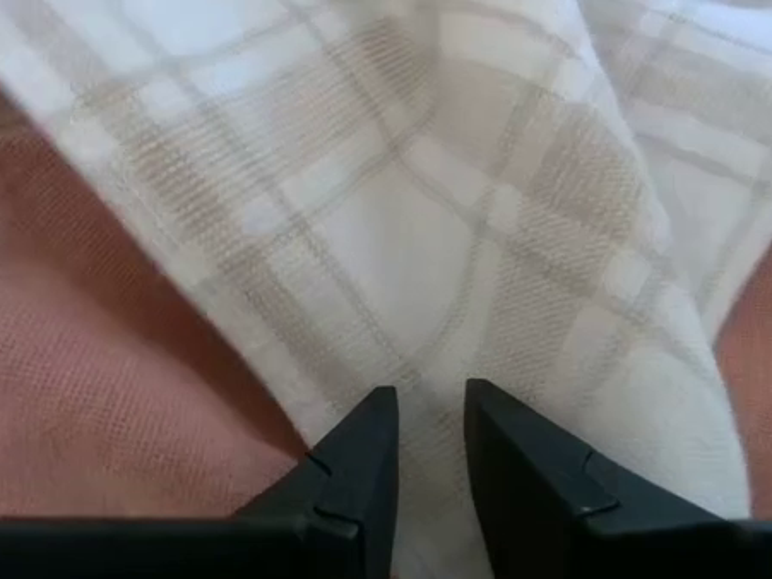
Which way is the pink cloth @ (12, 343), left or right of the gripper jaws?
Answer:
left
